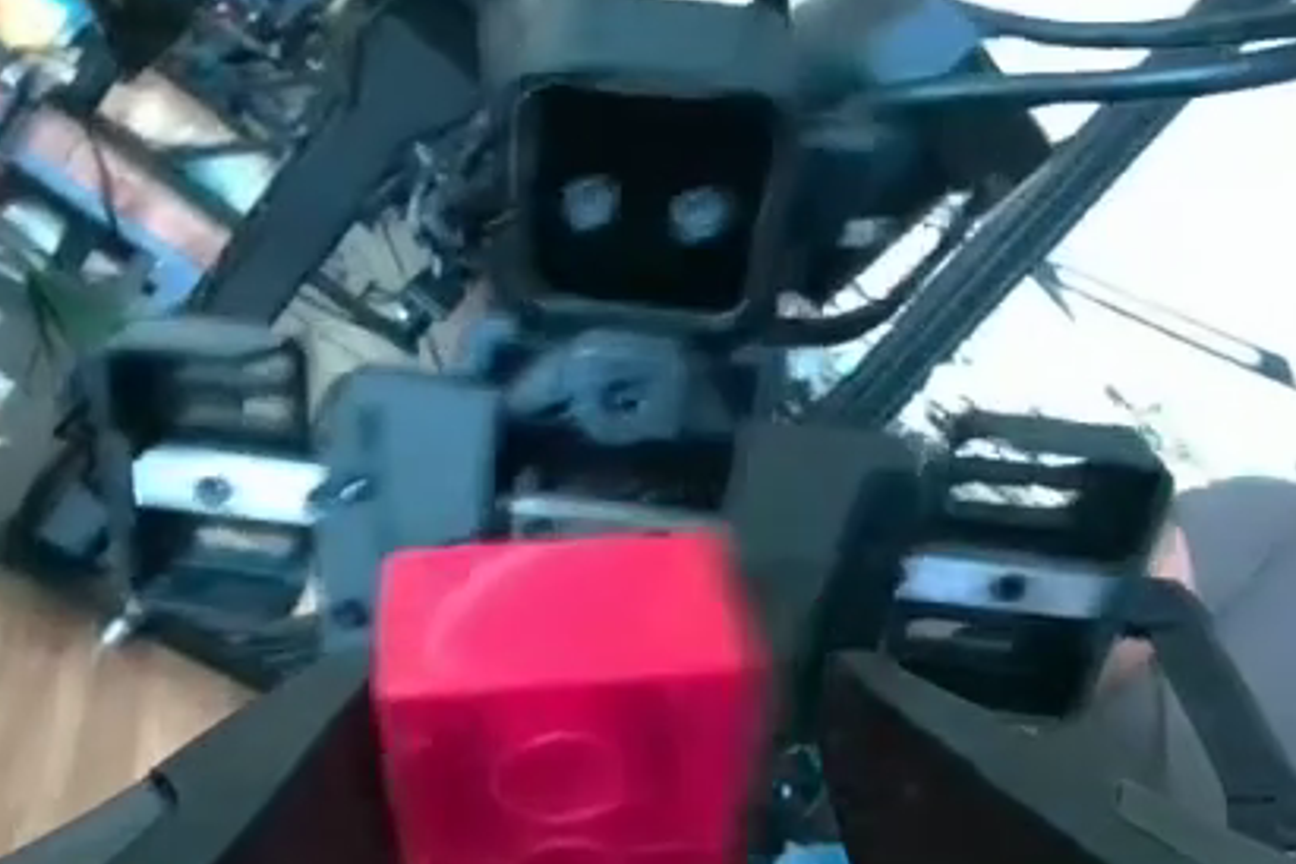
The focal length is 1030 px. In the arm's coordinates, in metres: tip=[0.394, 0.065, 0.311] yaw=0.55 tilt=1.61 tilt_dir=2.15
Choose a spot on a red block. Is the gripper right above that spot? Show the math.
Red block: at (566, 654)
Where the gripper would land: below the picture
Offset right in the picture ≈ -0.013 m
Offset up in the picture ≈ -0.020 m (measured parallel to the ground, though from here the point appears above the landing spot)
Picture right, in the arm's axes = (cos(yaw), sin(yaw)) = (cos(0.55), sin(0.55)) = (0.853, 0.523)
Picture up, in the arm's axes = (-sin(yaw), cos(yaw)) = (-0.523, 0.853)
Move = offset right * picture right + offset up * picture up = -0.013 * (0.853, 0.523) + (-0.020) * (-0.523, 0.853) = (-0.001, -0.024) m
Goal = tip + move = (0.394, 0.065) + (-0.001, -0.024) = (0.393, 0.041) m
Length of the move = sqrt((-0.001)^2 + (-0.024)^2) = 0.024 m
Lined up (within 0.02 m)? 0.024 >= 0.02, so no
